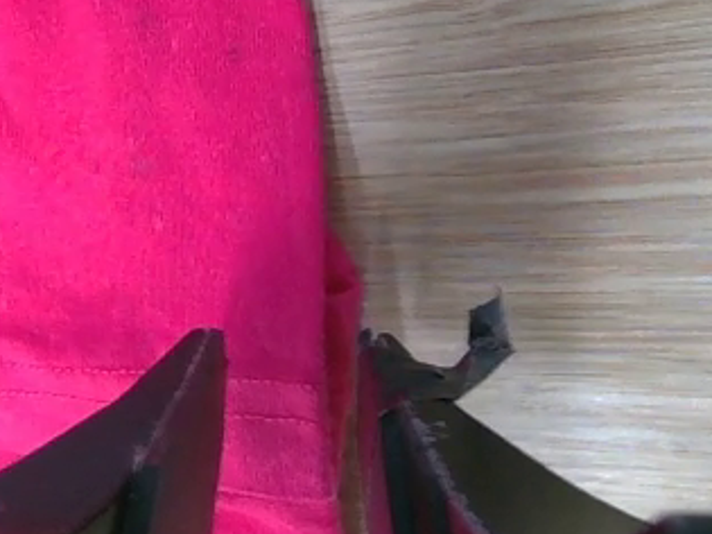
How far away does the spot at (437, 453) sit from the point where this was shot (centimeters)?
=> Roughly 9.3 centimeters.
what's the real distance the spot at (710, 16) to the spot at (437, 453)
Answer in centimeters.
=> I get 7.7 centimeters.
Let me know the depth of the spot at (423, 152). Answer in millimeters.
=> Approximately 149 millimeters.
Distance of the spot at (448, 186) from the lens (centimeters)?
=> I'd say 15.0 centimeters.
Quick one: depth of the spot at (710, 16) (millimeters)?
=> About 127 millimeters.
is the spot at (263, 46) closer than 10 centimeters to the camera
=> No.
